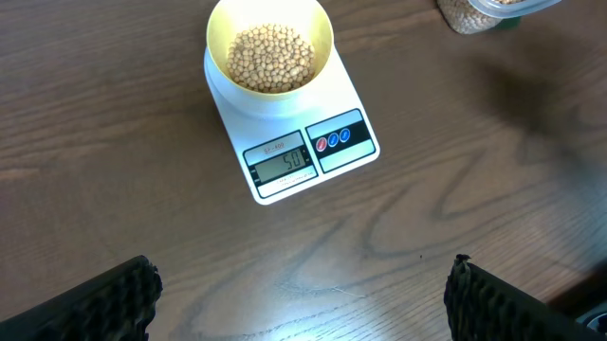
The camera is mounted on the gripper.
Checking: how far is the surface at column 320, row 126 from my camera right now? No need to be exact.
34 centimetres

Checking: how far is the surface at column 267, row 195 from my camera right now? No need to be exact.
32 centimetres

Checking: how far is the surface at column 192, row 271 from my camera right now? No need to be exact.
32 centimetres

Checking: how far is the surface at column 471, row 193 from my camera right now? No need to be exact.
37 centimetres

